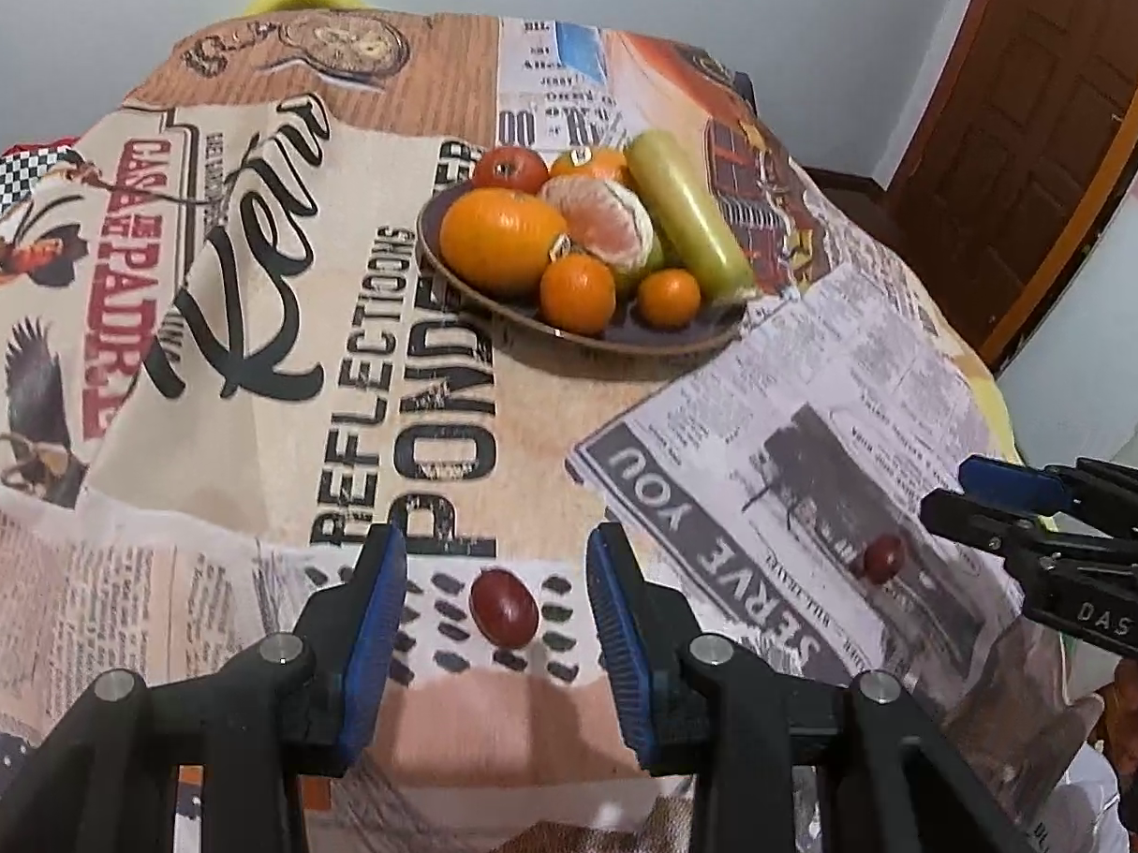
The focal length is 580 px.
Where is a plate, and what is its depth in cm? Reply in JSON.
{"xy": [714, 329], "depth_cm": 28.7}
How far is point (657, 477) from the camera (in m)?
0.240
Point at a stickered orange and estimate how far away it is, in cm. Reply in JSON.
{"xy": [579, 295], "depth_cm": 25.0}
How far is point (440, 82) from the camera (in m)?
0.465
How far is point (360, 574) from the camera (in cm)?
9.9
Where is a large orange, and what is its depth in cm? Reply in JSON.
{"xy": [500, 236], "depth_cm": 25.8}
